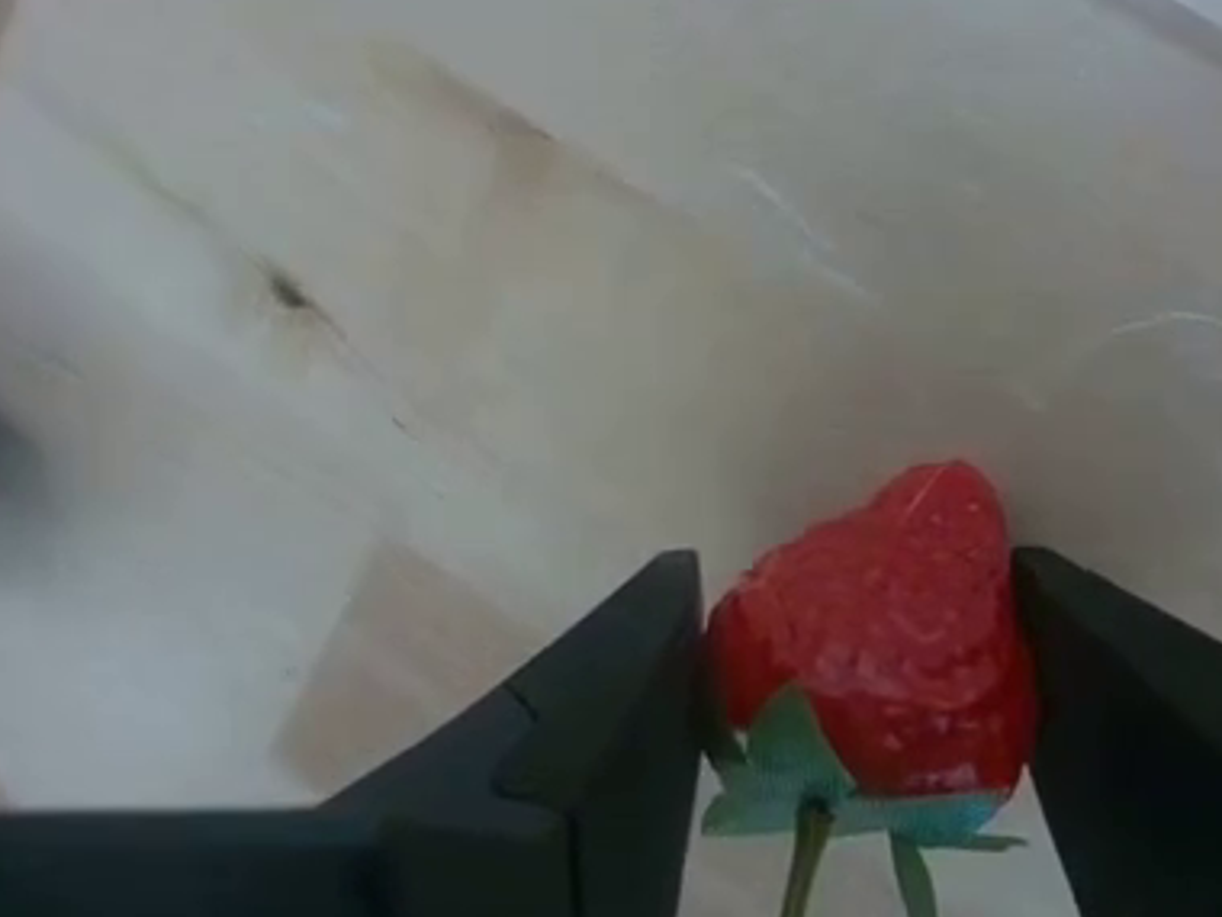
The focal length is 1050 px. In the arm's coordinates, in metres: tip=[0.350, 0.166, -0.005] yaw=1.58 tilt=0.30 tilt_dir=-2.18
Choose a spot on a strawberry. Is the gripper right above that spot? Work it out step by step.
Strawberry: at (876, 635)
Where the gripper would land: (856, 585)
Offset right in the picture ~ 0.005 m
Offset up in the picture ~ 0.003 m
Picture right, in the arm's axes = (cos(yaw), sin(yaw)) = (cos(1.58), sin(1.58)) = (-0.009, 1.000)
Picture up, in the arm's axes = (-sin(yaw), cos(yaw)) = (-1.000, -0.009)
Move = offset right * picture right + offset up * picture up = 0.005 * (-0.009, 1.000) + 0.003 * (-1.000, -0.009) = (-0.003, 0.005) m
Goal = tip + move = (0.350, 0.166) + (-0.003, 0.005) = (0.347, 0.171) m
Length of the move = sqrt((-0.003)**2 + 0.005**2) = 0.006 m
Lined up (within 0.02 m)? 0.006 < 0.02, so yes
